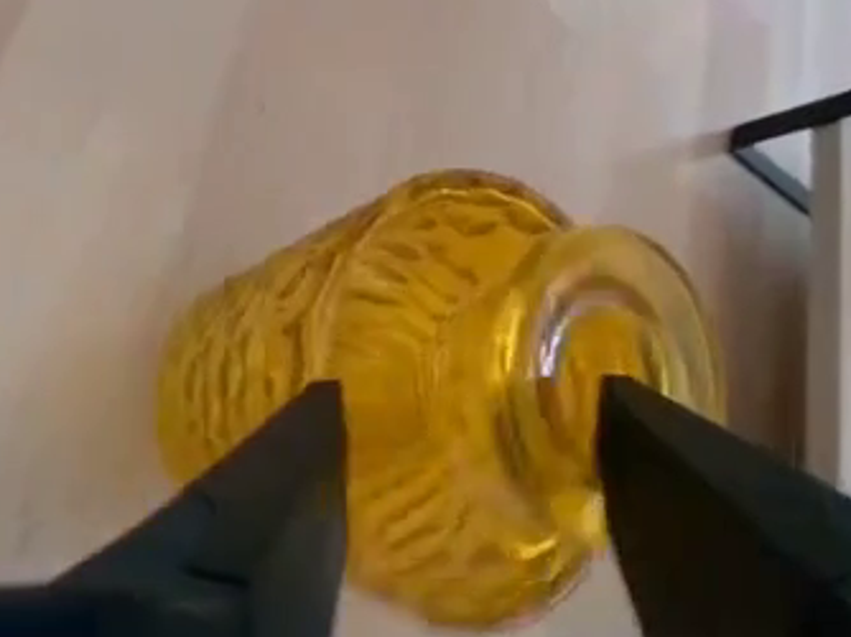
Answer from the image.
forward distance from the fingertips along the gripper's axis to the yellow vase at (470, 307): 0.7 cm
